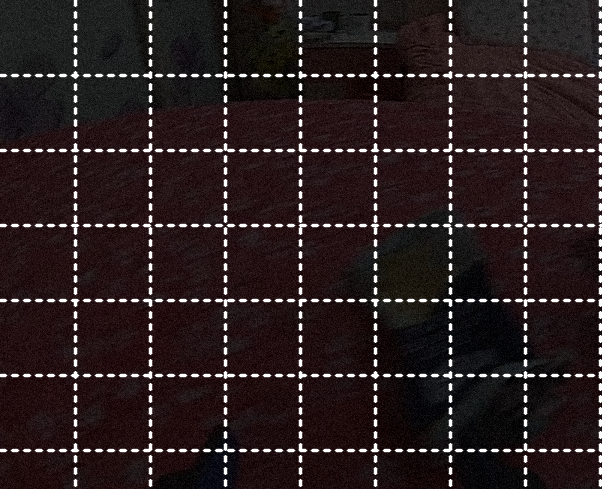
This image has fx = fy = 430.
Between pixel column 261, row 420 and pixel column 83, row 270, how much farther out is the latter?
I'd say 0.081 metres.
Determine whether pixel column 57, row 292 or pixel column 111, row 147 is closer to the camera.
I'd say pixel column 57, row 292.
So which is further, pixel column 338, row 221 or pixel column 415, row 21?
Pixel column 415, row 21 is more distant.
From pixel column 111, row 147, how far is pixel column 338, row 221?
Around 0.247 metres, point to point.
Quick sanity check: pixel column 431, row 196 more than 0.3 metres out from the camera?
No.
